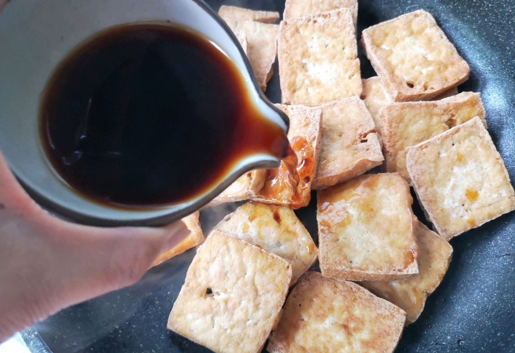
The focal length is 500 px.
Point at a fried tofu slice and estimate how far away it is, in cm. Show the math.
Location: (413, 57)
Edges: (365, 29), (461, 83)
Span in pixels = √((461 − 365)² + (83 − 29)²) = 110 px
Actual span ≈ 5.6 cm
Depth = focal length × actual span / span in pixels = 500 × 5.6 / 110 = 25.5 cm
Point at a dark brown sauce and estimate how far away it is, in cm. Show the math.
Location: (151, 118)
Edges: (41, 113), (284, 134)
Span in pixels = √((284 − 41)² + (134 − 113)²) = 244 px
Actual span ≈ 8.3 cm
Depth = focal length × actual span / span in pixels = 500 × 8.3 / 244 = 17.0 cm
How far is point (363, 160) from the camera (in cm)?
22.4
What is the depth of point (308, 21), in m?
0.26
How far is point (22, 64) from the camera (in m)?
0.16
